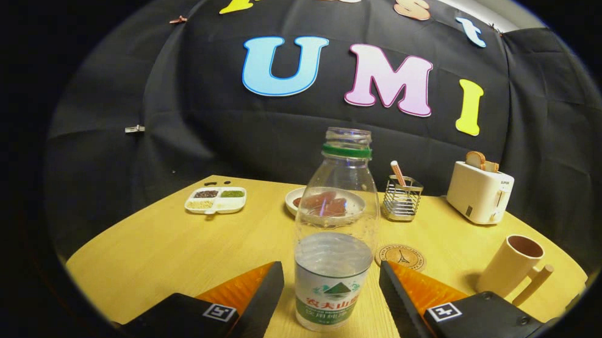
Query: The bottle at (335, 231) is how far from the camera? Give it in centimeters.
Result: From where the picture was taken, the bottle at (335, 231) is about 12.2 centimeters away.
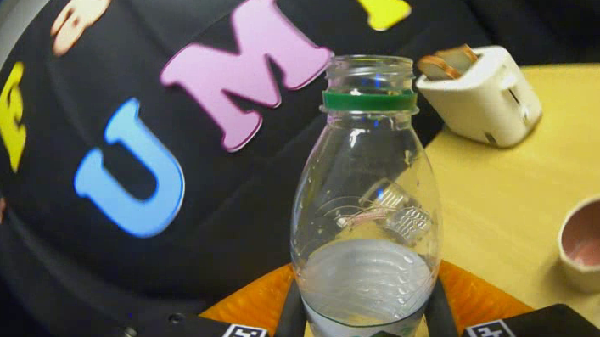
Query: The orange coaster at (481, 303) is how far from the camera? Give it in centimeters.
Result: From where the picture was taken, the orange coaster at (481, 303) is about 8.1 centimeters away.
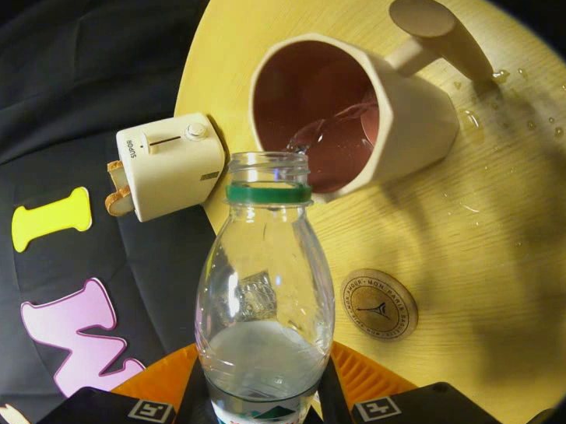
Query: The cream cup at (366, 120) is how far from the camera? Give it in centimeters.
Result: From where the picture was taken, the cream cup at (366, 120) is about 17.3 centimeters away.
